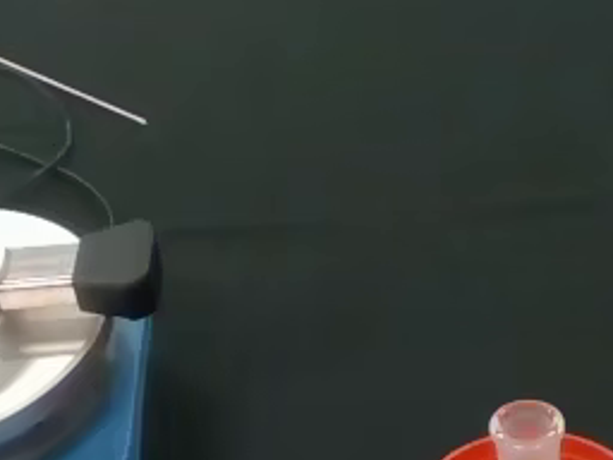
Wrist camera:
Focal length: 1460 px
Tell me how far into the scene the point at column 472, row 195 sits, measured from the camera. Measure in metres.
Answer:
About 0.78 metres from the camera.
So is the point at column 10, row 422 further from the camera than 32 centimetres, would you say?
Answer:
Yes
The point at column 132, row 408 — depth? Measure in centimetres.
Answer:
It's about 59 centimetres away.
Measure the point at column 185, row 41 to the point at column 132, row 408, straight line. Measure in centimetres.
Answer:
It comes to 38 centimetres.
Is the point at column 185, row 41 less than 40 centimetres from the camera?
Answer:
No
